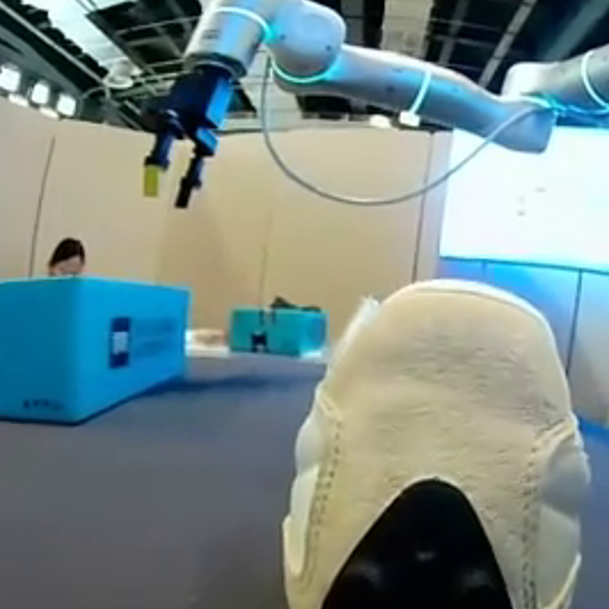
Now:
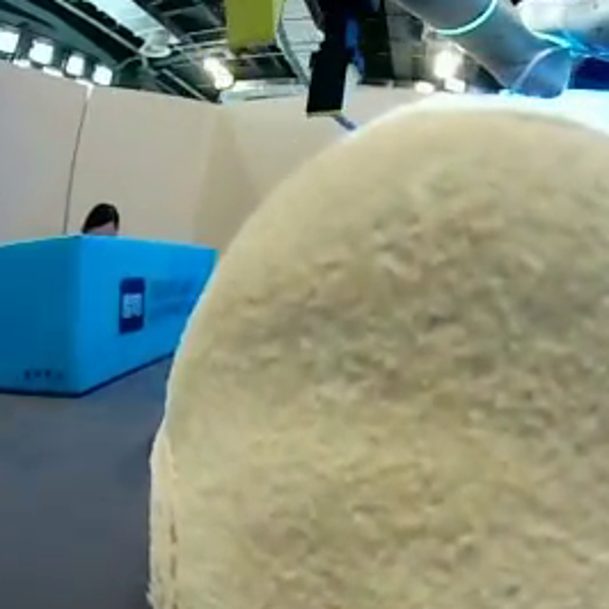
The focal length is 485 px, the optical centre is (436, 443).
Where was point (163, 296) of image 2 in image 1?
[145, 334]
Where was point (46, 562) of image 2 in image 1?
[84, 556]
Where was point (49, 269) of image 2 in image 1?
[47, 306]
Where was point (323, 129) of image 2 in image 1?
[281, 168]
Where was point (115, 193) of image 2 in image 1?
[81, 228]
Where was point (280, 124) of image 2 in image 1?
[241, 161]
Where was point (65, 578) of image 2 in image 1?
[104, 566]
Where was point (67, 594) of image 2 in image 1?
[109, 578]
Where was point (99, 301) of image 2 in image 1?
[93, 337]
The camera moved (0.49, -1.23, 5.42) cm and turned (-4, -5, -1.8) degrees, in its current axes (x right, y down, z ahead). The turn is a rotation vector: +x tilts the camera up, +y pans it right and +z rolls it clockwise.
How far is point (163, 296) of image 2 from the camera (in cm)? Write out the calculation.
In image 1: (145, 334)
Lens distortion: too large to triangulate
Depth ≈ 48.7 cm
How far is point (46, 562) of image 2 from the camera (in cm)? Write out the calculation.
In image 1: (84, 556)
Lens distortion: too large to triangulate
Depth ≈ 14.3 cm
